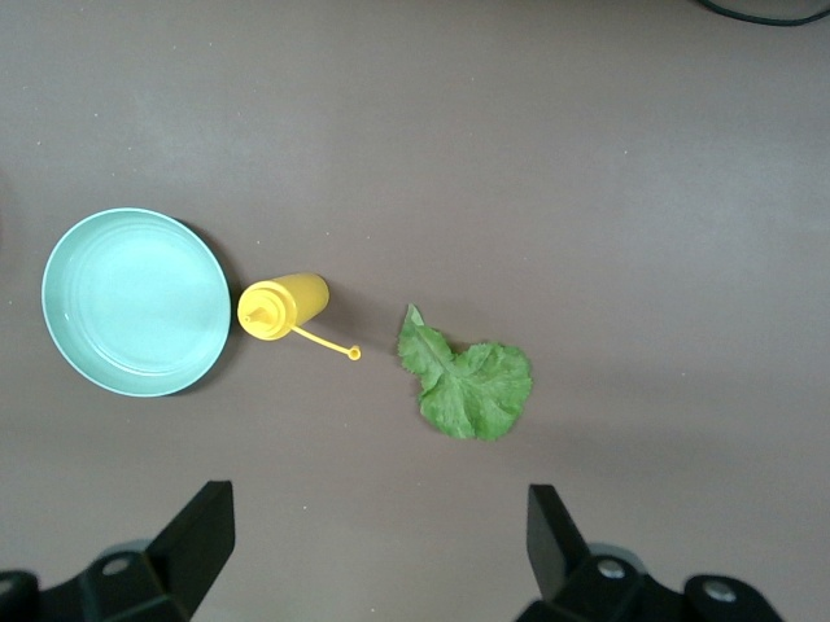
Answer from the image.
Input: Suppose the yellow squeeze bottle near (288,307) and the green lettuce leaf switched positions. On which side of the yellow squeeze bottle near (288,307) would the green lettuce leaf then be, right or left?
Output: Left
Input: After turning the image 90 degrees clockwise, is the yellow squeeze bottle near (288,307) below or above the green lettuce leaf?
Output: Above
